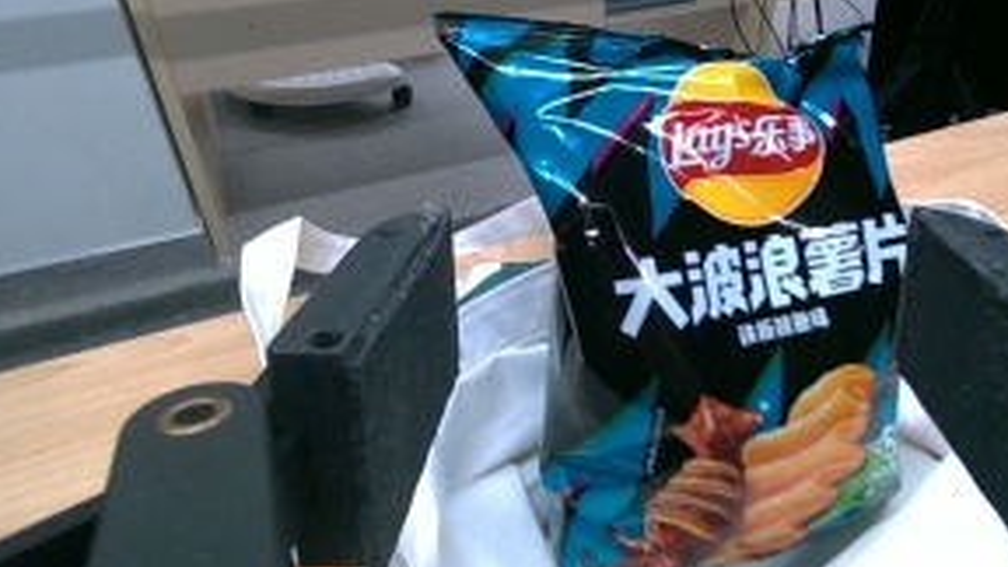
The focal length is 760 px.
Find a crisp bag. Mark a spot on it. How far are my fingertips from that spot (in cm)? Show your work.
Where the fingertips would meet: at (664, 267), depth ≈ 11.4 cm
Crisp bag: at (698, 152), depth ≈ 24.2 cm
Ahead = object depth - fingertip depth = 24.2 - 11.4 = 12.8 cm
Right of the fingertips ≈ 2.2 cm
Down from the fingertips ≈ -2.8 cm
Straight-line distance = √(ahead² + right² + down²) = √(12.8² + 2.2² + (-2.8)²) = 13.3 cm
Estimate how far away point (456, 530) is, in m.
0.28
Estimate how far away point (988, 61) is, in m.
1.46
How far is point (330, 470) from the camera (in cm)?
7.0
